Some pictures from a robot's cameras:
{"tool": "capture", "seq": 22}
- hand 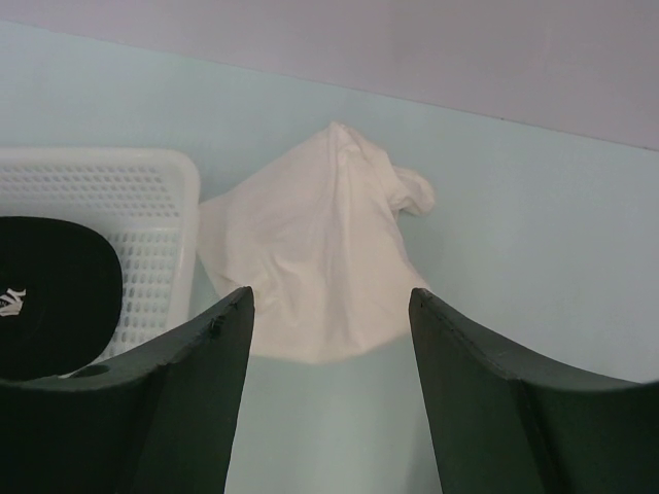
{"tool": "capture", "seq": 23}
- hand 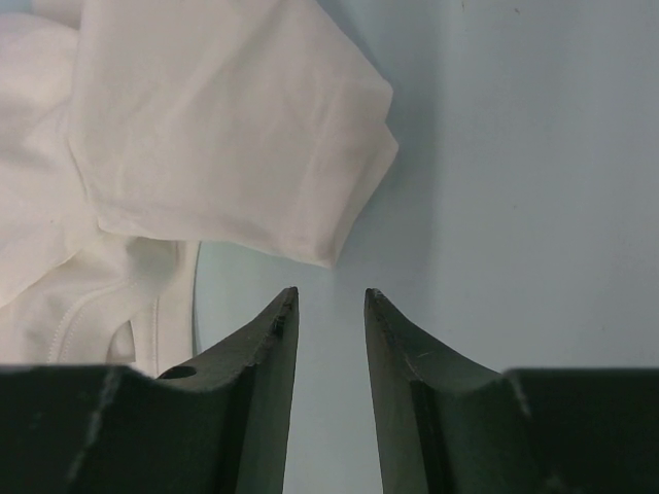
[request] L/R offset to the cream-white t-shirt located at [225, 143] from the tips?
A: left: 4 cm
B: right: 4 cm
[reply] A
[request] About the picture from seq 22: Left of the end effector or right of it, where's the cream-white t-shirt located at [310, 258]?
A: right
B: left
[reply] B
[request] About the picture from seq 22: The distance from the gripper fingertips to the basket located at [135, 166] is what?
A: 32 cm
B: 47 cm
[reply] A
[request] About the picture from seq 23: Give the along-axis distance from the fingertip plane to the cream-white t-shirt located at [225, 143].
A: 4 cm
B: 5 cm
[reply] B
